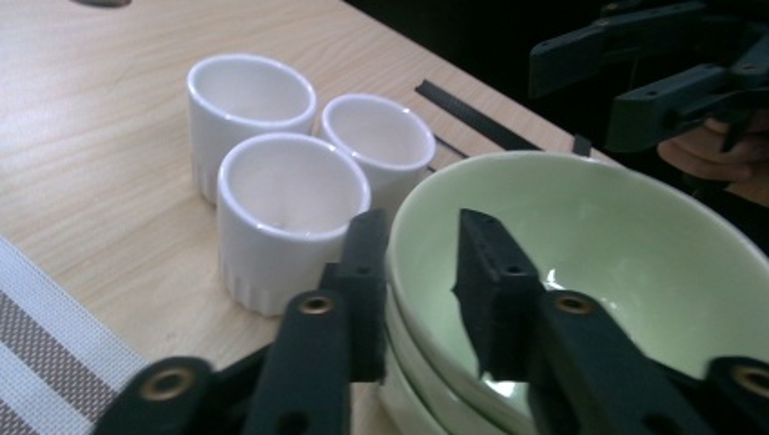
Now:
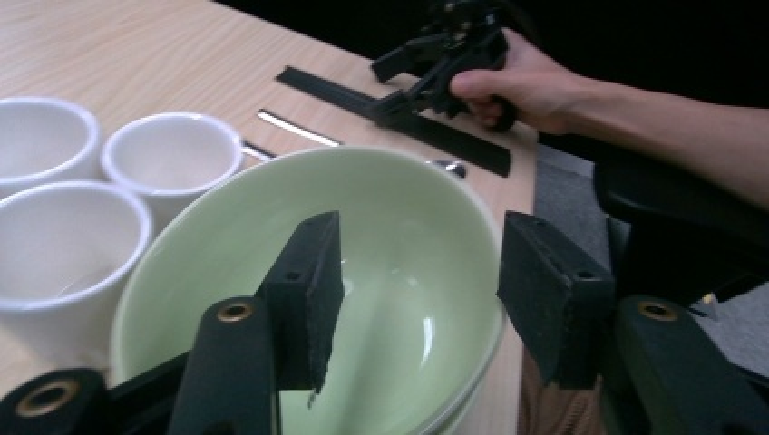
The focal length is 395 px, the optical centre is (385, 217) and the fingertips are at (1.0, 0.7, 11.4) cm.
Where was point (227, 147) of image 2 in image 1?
[421, 137]
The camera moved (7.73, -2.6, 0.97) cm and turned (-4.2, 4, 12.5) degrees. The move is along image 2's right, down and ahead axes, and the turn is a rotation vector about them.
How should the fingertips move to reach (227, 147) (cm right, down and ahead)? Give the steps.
In image 1: (421, 137)
Lens distortion: small
Without the rotation = (421, 137) rotated by (4.2, -4, -12.5) degrees = (372, 104)
Shift in x = 372 - 227 = 145 px
Pixels from centre = 372 - 385 = -13 px
Depth = (focal length × move right - pixels from centre × move ahead) / shift = (395 × 7.73 - (-13) × 0.97) / 145 = (3053.35 - (-12.61)) / 145 = 3065.96 / 145 = 21.1 cm
Right of the camera = (x - centre x) × depth / focal length = (227 - 385) × 21.1 / 395 = -8.4 cm
Down from the camera = (y - centre y) × depth / focal length = (147 - 217) × 21.1 / 395 = -3.7 cm
From the fingertips = (right, down, depth) - fingertips = (-8.4, -3.7, 21.1) - (1.0, 0.7, 11.4) = (-9.4, -4.4, 9.7) cm
Between the fingers? no
